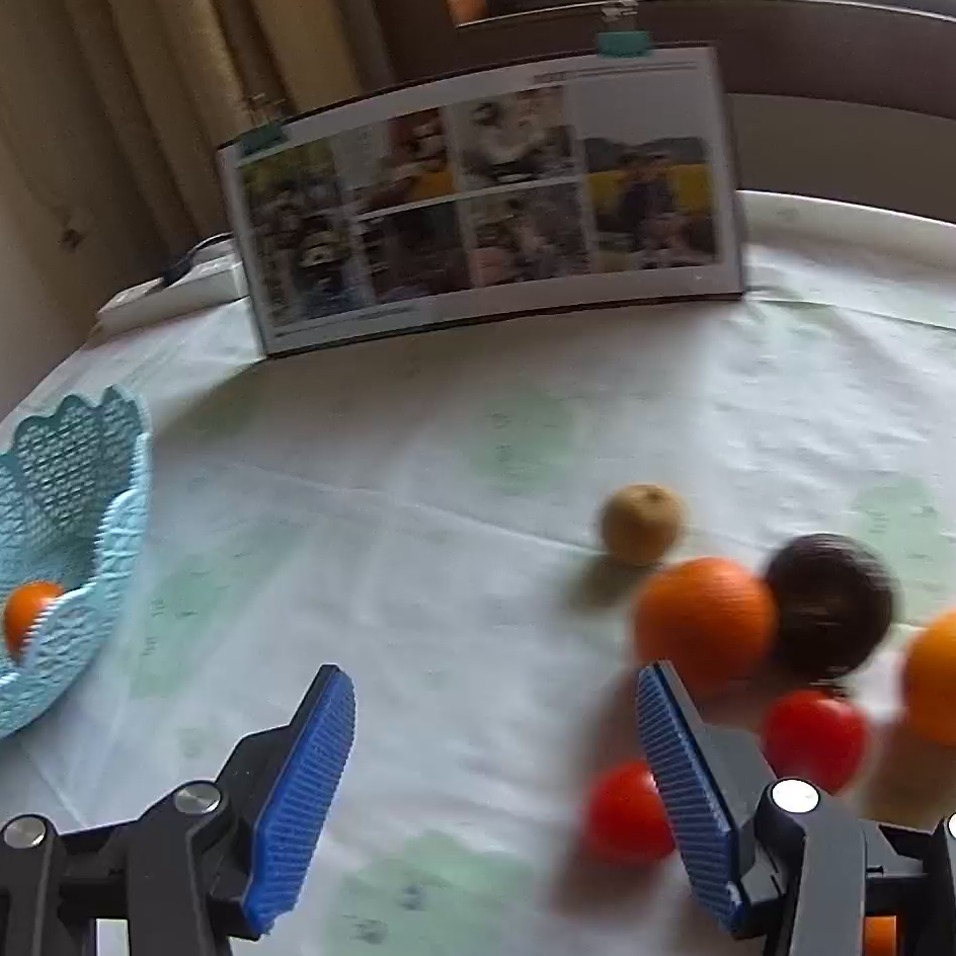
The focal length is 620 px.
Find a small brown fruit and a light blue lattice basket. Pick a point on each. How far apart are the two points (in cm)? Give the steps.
Small brown fruit: pixel (644, 518), depth ≈ 18.6 cm
Light blue lattice basket: pixel (48, 508), depth ≈ 28.5 cm
Gap in the image plane ≈ 29.8 cm
Depth gap = 28.5 - 18.6 = 9.9 cm
Distance = √(gap in the image plane² + depth gap²) = √(29.8² + 9.9²) = 31.4 cm
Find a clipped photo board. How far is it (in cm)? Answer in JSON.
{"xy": [554, 183], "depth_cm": 29.3}
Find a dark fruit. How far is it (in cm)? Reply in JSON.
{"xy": [830, 585], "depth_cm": 14.9}
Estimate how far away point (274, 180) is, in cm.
31.1
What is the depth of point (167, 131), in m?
0.654
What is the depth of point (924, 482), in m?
0.193
